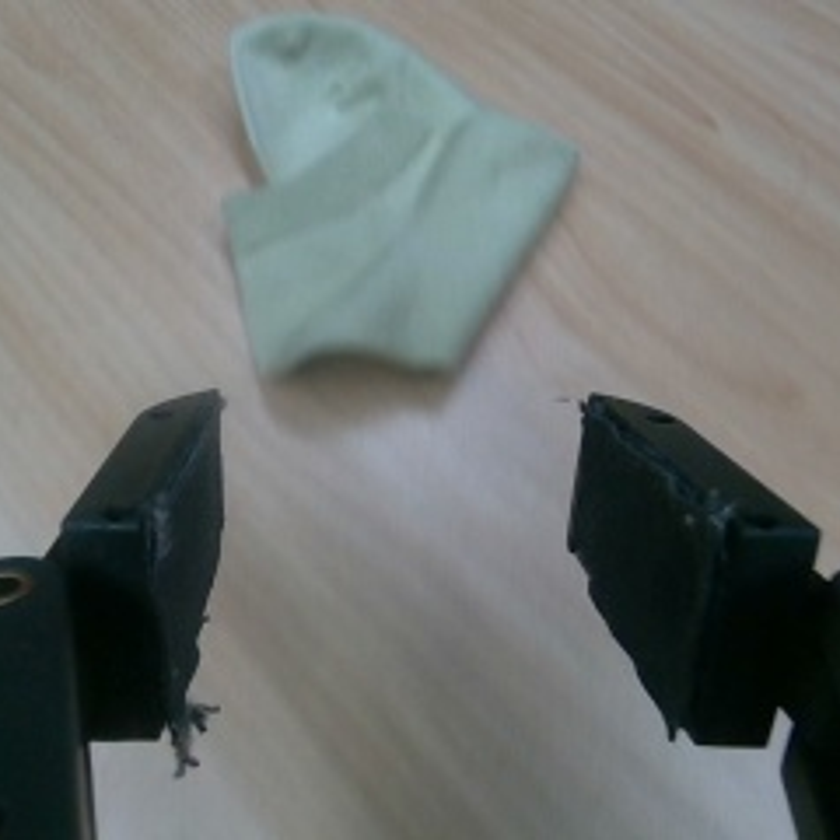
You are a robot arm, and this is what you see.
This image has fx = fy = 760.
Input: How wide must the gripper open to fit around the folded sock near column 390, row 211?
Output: 9.4 centimeters
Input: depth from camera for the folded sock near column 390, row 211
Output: 22.2 centimeters
